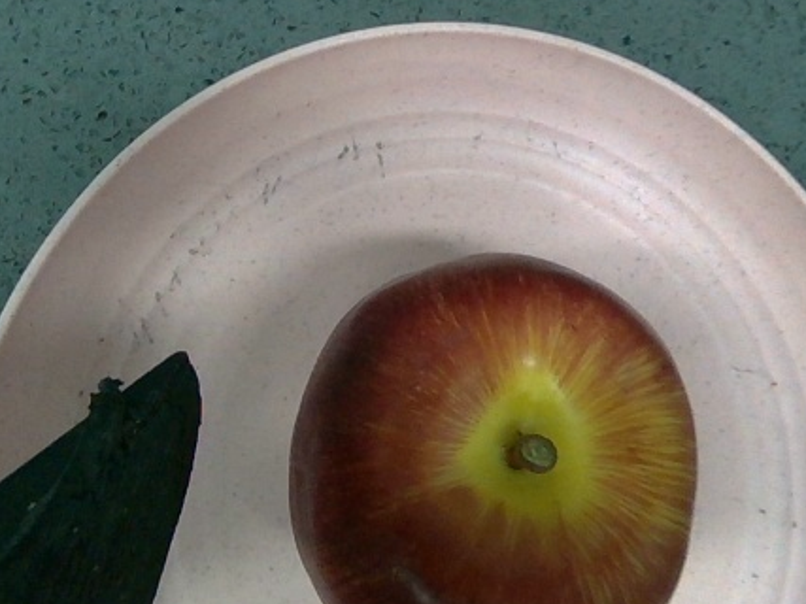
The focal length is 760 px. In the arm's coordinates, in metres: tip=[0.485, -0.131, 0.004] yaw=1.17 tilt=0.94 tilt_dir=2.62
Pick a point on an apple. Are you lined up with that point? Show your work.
Apple: pixel (495, 472)
Going straight down, the gripper lands at: (476, 415)
Gap right in the picture ≈ 0.003 m
Gap up in the picture ≈ -0.010 m
Picture right, in the arm's axes = (cos(yaw), sin(yaw)) = (cos(1.17), sin(1.17)) = (0.390, 0.921)
Picture up, in the arm's axes = (-sin(yaw), cos(yaw)) = (-0.921, 0.390)
Move = gap right · picture right + gap up · picture up = 0.003 · (0.390, 0.921) + (-0.010) · (-0.921, 0.390) = (0.010, -0.001) m
Target = tip + move = (0.485, -0.131) + (0.010, -0.001) = (0.495, -0.132) m
Distance to move = √(0.010² + (-0.001)²) = 0.010 m
Lined up (within 0.02 m)? 0.010 < 0.02, so yes
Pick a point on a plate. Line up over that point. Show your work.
Plate: pixel (455, 142)
Going straight down, the gripper lands at: (476, 415)
Gap right in the picture ≈ 0.008 m (measured in the arm's xy plane; from this camera angle, the point appears left of the landing spot)
Gap up in the picture ≈ 0.084 m
Picture right, in the arm's axes = (cos(yaw), sin(yaw)) = (cos(1.17), sin(1.17)) = (0.390, 0.921)
Picture up, in the arm's axes = (-sin(yaw), cos(yaw)) = (-0.921, 0.390)
Move = gap right · picture right + gap up · picture up = 0.008 · (0.390, 0.921) + 0.084 · (-0.921, 0.390) = (-0.074, 0.040) m
Target = tip + move = (0.485, -0.131) + (-0.074, 0.040) = (0.411, -0.091) m
Distance to move = √((-0.074)² + 0.040²) = 0.084 m
Lined up to begin with (within 0.02 m)? 0.084 ≥ 0.02, so no
